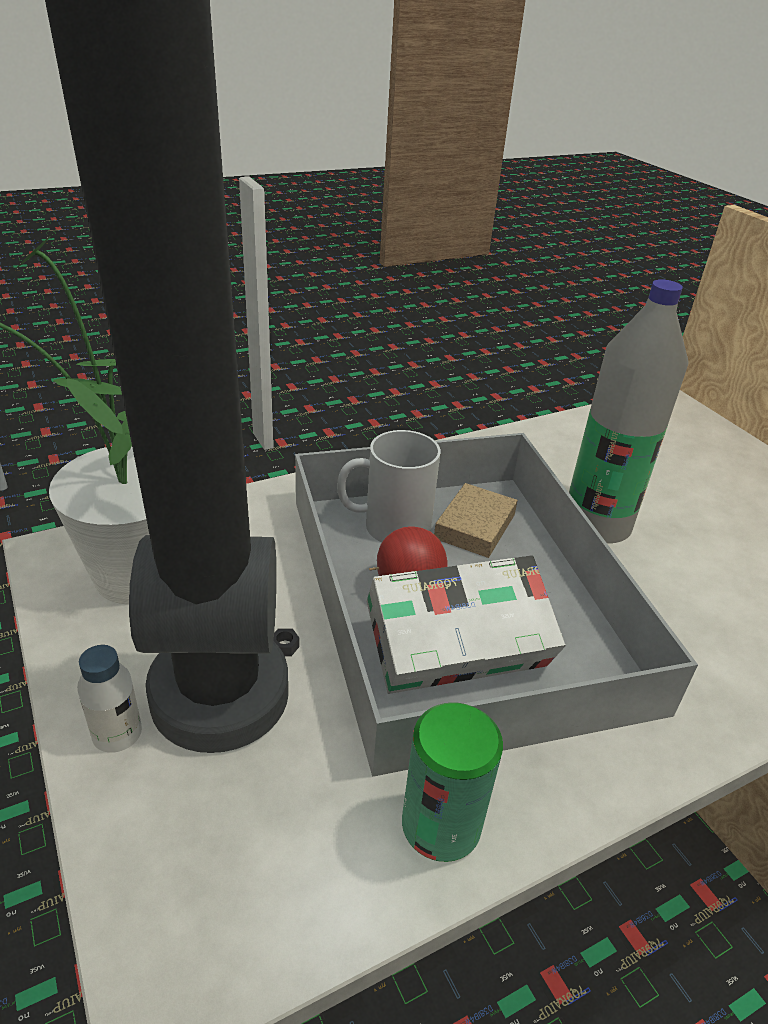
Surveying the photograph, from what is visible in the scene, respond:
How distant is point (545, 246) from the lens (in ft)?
13.665

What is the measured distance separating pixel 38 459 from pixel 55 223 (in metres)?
2.283

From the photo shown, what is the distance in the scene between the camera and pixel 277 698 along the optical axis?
2.223 feet

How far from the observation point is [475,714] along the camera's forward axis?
0.567 m

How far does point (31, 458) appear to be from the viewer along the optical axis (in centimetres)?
229.3

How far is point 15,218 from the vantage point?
4.014 m

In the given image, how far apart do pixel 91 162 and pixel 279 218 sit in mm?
4197

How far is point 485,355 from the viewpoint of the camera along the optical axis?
9.975ft

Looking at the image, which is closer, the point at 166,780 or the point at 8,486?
the point at 166,780

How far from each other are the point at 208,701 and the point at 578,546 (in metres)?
0.447

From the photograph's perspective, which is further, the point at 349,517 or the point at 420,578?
the point at 349,517

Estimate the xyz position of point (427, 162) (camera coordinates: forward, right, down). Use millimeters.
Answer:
(3545, 204, -1641)

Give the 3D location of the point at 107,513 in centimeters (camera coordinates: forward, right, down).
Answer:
(72.3, -26.5, 0.1)

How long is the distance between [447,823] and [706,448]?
781 mm

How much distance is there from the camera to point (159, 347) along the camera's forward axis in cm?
43.9

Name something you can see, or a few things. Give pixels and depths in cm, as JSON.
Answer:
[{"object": "bottle", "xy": [630, 414], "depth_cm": 82.3}, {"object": "box", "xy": [475, 520], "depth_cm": 90.7}]

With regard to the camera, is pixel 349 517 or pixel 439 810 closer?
pixel 439 810

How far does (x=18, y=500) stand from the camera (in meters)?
2.129
